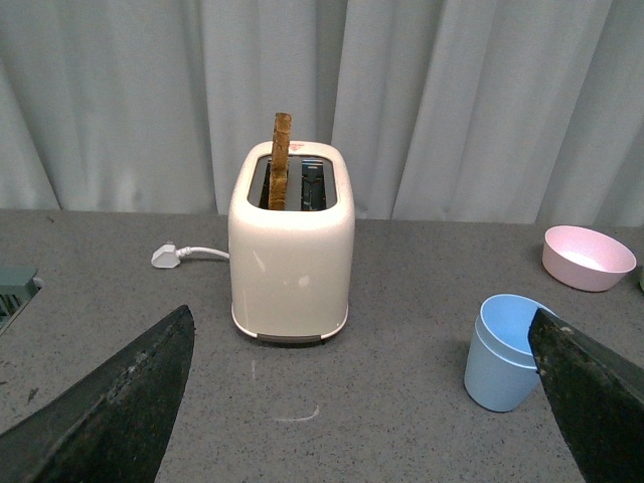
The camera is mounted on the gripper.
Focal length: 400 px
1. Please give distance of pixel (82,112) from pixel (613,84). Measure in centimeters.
approx. 81.1cm
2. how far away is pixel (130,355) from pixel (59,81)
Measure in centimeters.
approx. 67.1cm
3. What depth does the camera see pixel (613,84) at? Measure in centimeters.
approx. 60.4cm
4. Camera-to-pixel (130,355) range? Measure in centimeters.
approx. 7.8cm
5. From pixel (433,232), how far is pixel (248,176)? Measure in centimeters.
approx. 37.1cm
